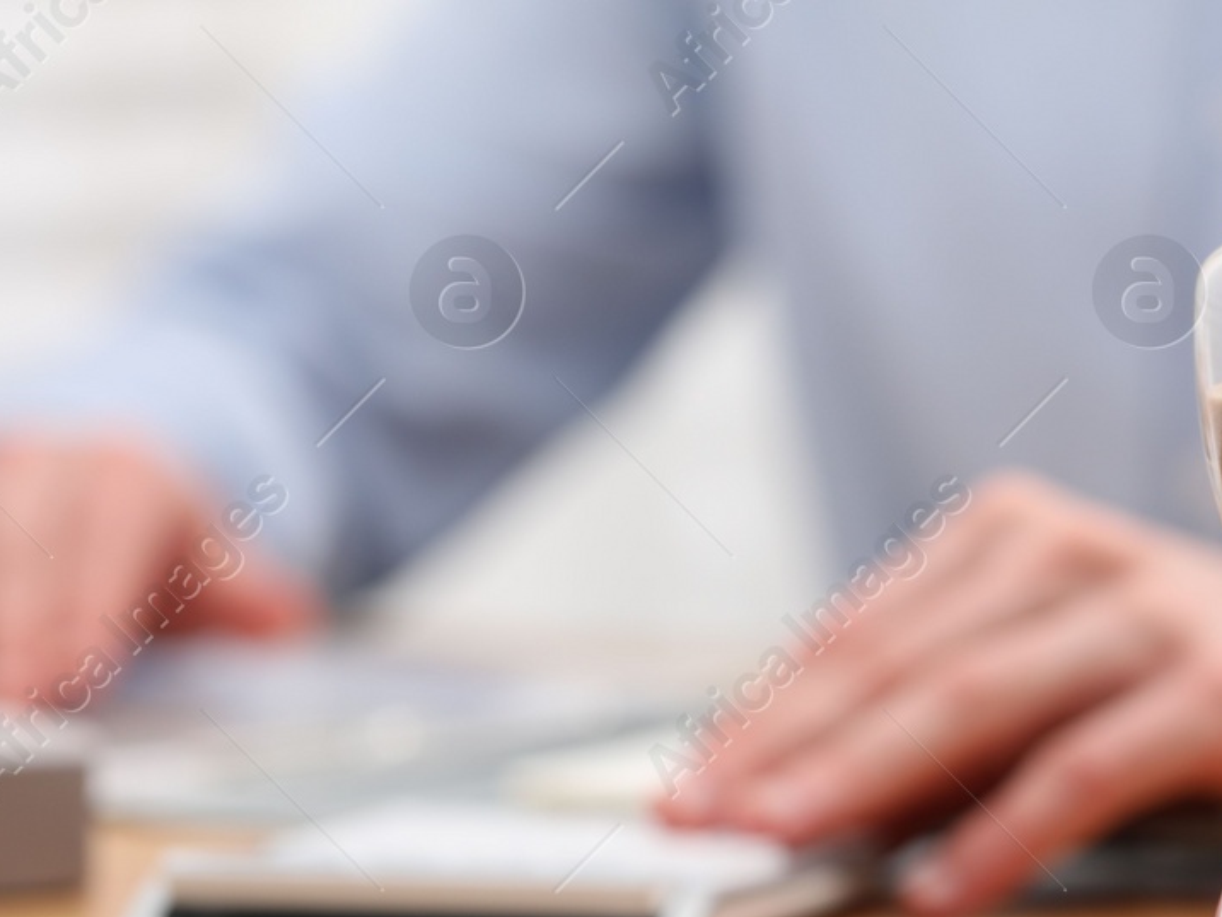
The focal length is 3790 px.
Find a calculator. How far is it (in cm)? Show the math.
Location: (480, 902)
Endpoints: (130, 912), (872, 885)
Size in pixels = √((872 − 130)² + (912 − 885)²) = 742 px
Real size ≈ 14.5 cm
Depth = focal length × real size / size in pixels = 3790 × 14.5 / 742 = 74.1 cm
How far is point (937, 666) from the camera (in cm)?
83.4
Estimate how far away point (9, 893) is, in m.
0.815
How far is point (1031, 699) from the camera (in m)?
0.813
